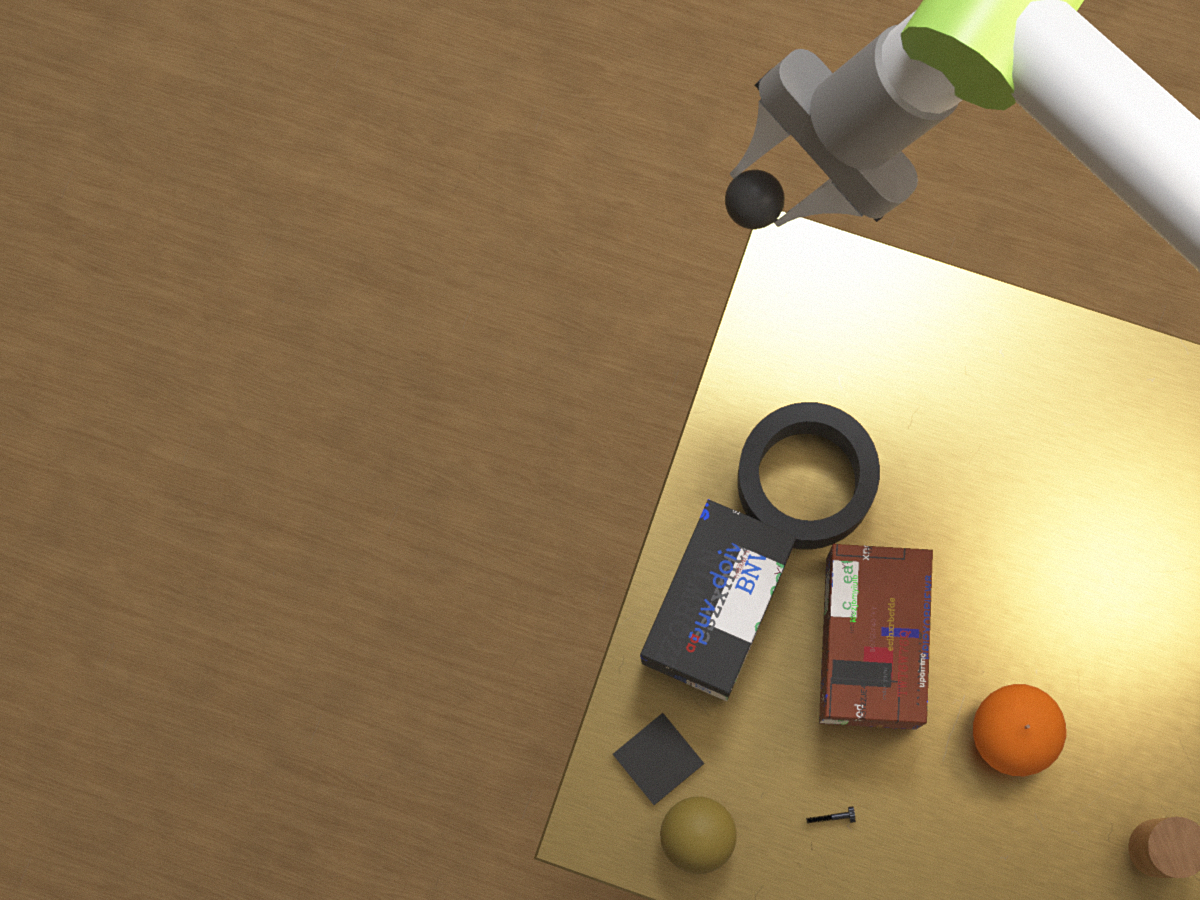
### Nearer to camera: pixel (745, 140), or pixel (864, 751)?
Pixel (864, 751) is nearer.

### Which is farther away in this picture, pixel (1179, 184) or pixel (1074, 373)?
Pixel (1074, 373) is the more distant one.

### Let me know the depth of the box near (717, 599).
Around 1.58 meters.

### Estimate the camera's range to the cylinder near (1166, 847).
The camera is 1.54 meters from the cylinder near (1166, 847).

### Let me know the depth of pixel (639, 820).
The camera is 1.63 meters from pixel (639, 820).

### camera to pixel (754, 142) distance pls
Its depth is about 1.40 meters.

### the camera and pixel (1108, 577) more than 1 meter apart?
Yes.

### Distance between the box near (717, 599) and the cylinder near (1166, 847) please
Somewhere around 0.36 meters.

